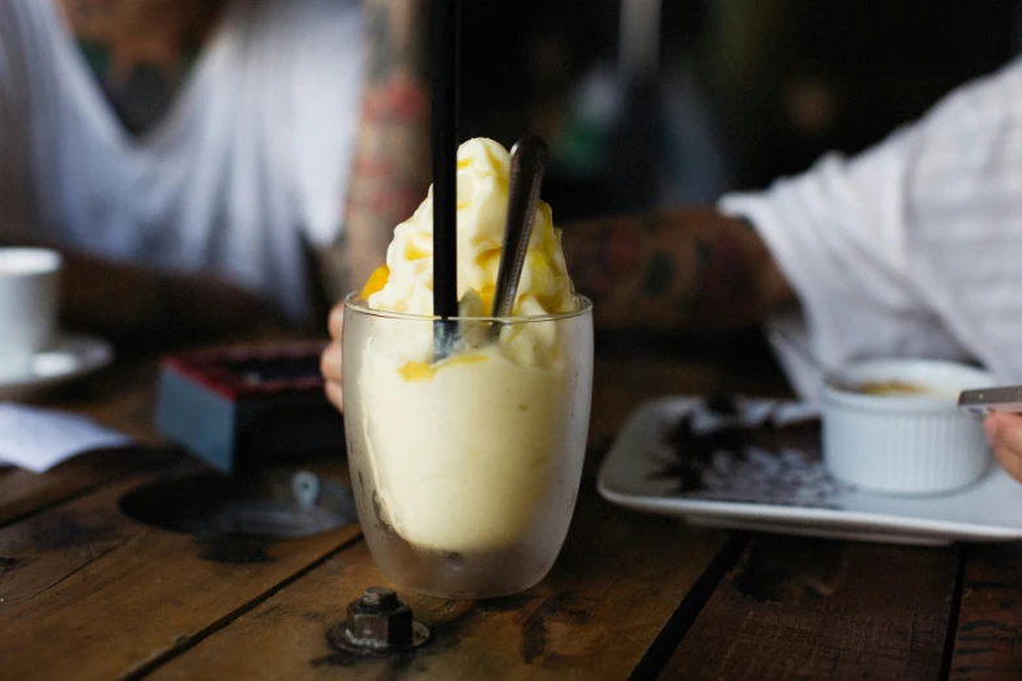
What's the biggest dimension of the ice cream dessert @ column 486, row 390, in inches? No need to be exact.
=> 6
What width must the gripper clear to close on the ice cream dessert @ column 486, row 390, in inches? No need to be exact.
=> 4
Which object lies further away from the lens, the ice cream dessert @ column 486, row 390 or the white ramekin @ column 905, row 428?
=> white ramekin
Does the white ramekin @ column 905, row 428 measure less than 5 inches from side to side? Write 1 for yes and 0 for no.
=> 1
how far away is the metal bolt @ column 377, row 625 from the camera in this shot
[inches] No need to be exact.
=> 22
